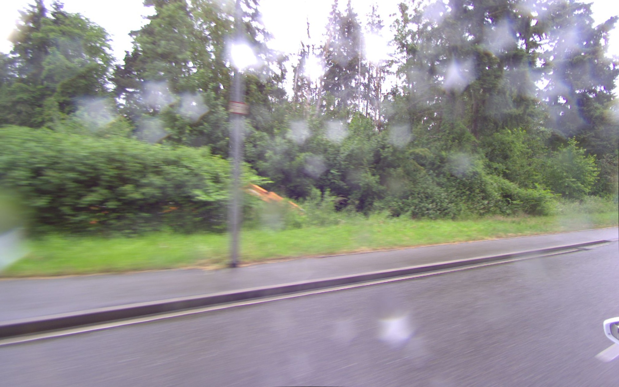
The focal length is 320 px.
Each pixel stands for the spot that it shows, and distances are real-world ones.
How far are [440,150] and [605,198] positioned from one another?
90.6ft

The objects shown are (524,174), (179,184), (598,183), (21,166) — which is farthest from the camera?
(598,183)

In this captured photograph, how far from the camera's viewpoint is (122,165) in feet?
27.2

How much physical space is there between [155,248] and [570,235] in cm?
1413

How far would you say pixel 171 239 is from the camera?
7.40 m

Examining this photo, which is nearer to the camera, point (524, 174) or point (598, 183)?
point (524, 174)

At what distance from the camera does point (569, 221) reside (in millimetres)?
17225

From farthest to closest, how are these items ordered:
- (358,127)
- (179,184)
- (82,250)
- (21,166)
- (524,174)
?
(524,174), (358,127), (179,184), (21,166), (82,250)

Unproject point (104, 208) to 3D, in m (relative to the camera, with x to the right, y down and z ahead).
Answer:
(-5.53, 0.33, 8.49)

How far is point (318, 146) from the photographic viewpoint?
709 inches

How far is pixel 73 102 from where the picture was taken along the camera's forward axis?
1020 inches

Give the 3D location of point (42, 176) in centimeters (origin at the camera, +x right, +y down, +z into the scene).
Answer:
(-639, -45, 752)

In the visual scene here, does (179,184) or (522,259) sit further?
(179,184)

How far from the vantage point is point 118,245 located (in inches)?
245

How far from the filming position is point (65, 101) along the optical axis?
28.5 m

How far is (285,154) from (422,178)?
8716mm

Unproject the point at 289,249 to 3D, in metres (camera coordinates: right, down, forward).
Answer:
(-0.49, 1.11, 6.89)

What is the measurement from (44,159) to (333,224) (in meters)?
8.06

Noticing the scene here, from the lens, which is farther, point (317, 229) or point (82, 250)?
point (317, 229)

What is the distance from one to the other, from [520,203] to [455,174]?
5.22m

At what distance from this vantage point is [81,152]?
7.80 m

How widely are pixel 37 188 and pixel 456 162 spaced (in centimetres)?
1939

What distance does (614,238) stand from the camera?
12795 millimetres
